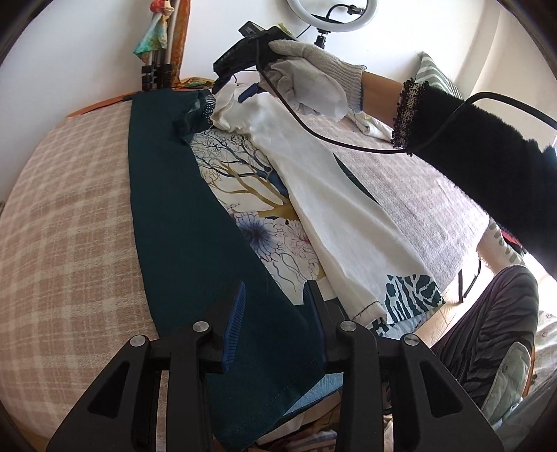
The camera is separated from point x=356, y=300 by 14.6 centimeters.
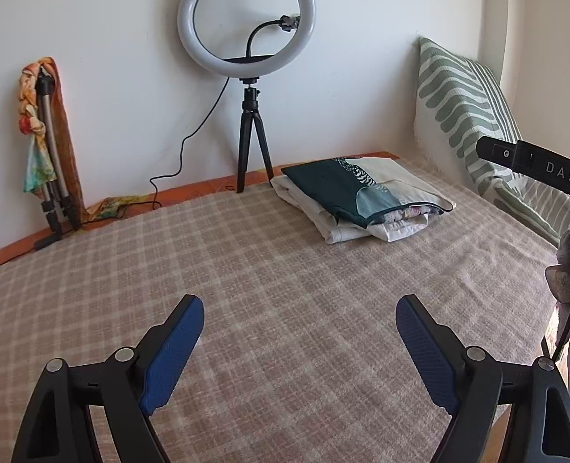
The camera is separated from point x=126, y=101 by 41.4 centimeters.
